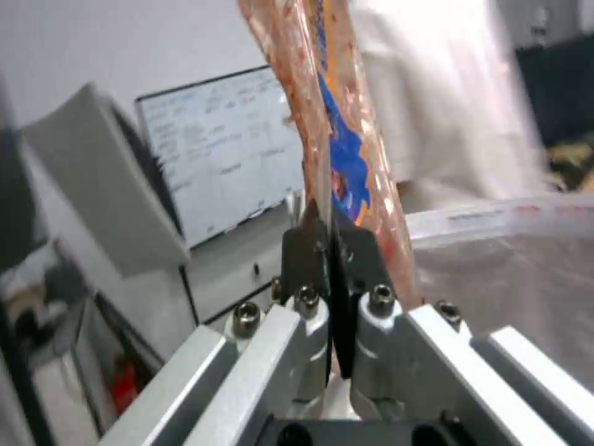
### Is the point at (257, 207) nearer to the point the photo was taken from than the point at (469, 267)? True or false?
False

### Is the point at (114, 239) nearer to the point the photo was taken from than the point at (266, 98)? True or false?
True

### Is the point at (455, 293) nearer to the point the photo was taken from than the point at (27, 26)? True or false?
True

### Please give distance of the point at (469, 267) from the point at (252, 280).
Roughly 9.2 ft

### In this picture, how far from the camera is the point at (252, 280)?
Roughly 10.1 ft

